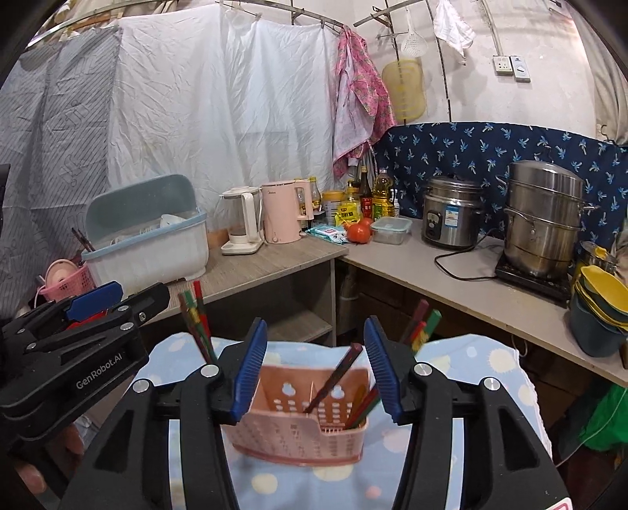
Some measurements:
Input: In terms of depth, which comes first from the camera: the spot at pixel (499,204) or the pink perforated utensil holder at (291,436)? Use a full sentence.
Output: Of the two, the spot at pixel (499,204) and the pink perforated utensil holder at (291,436), the one nearest the camera is the pink perforated utensil holder at (291,436).
